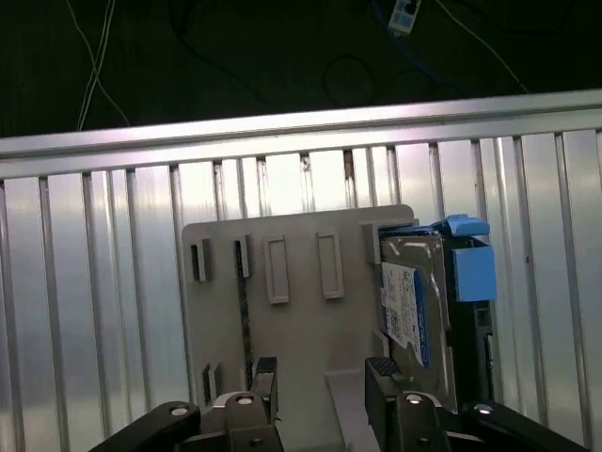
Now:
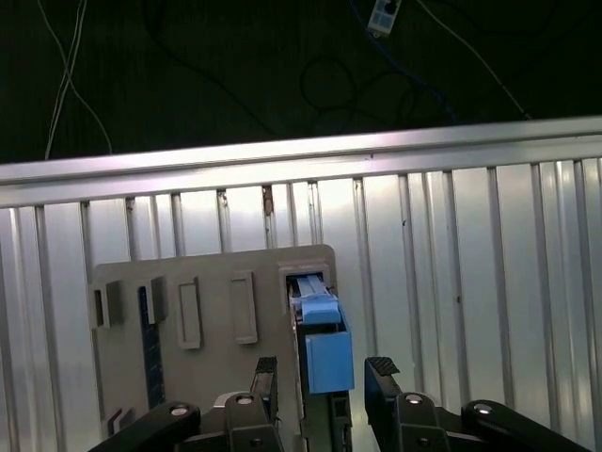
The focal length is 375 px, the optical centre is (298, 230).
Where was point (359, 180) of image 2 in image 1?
[433, 146]
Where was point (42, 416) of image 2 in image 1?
[132, 372]
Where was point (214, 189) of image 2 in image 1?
[298, 153]
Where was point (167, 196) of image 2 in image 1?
[253, 159]
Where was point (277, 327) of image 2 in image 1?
[360, 283]
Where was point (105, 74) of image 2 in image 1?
[132, 73]
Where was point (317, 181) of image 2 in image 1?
[395, 146]
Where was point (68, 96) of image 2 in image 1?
[95, 93]
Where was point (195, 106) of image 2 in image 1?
[219, 104]
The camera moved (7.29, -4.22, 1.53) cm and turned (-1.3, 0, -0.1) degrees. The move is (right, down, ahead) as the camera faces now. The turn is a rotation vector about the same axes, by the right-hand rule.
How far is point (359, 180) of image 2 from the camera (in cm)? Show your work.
In image 1: (433, 146)
Lens distortion: small
With the camera's turn undone = (433, 146) rotated by (1.3, 0, 0.1) degrees = (434, 137)
Disparity in x = 434 - 359 = 75 px
Pixels from centre = 434 - 298 = 136 px
Depth = (focal length · move right - pixels from centre · move ahead) / disparity = (375 · 7.29 - 136 · 1.53) / 75 = (2733.75 - 208.08) / 75 = 2525.67 / 75 = 33.7 cm
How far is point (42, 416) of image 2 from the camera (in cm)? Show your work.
In image 1: (132, 372)
Lens distortion: small
With the camera's turn undone = (132, 372) rotated by (1.3, 0, 0.1) degrees = (133, 362)
Disparity in x = 133 - 42 = 91 px
Pixels from centre = 133 - 298 = -165 px
Depth = (focal length · move right - pixels from centre · move ahead) / disparity = (375 · 7.29 - (-165) · 1.53) / 91 = (2733.75 - (-252.45)) / 91 = 2986.2 / 91 = 32.8 cm
